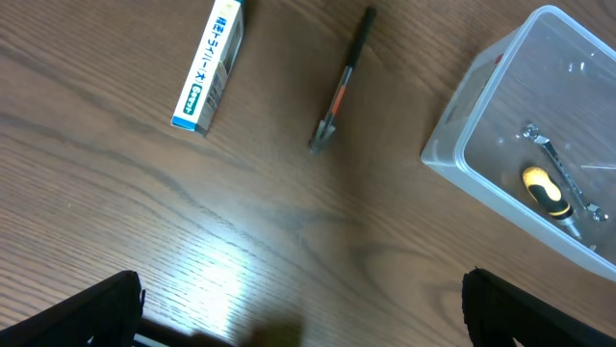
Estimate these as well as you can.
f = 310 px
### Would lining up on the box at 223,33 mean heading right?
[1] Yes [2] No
2

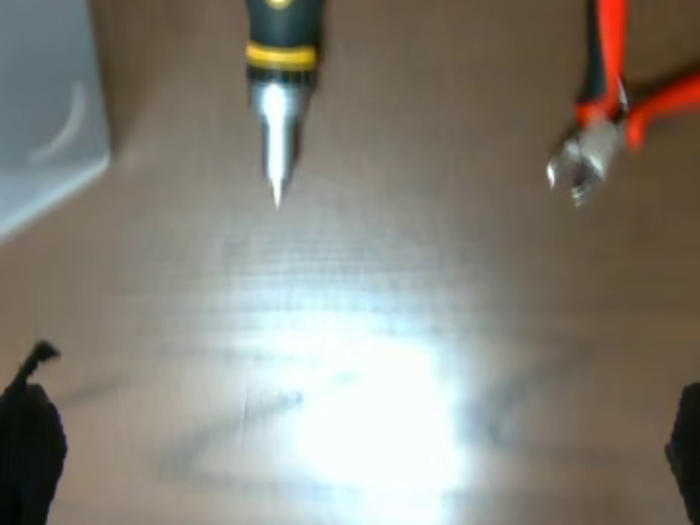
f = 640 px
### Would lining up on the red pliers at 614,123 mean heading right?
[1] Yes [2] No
1

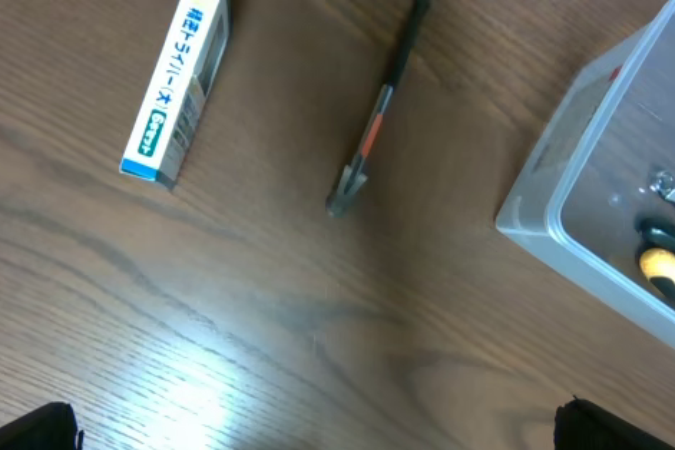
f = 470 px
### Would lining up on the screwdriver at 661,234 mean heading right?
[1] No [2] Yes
2

